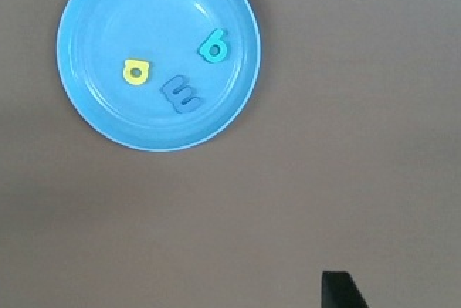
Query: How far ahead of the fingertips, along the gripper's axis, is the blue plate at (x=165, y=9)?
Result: 0.392 m
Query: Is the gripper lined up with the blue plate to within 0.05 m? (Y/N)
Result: N
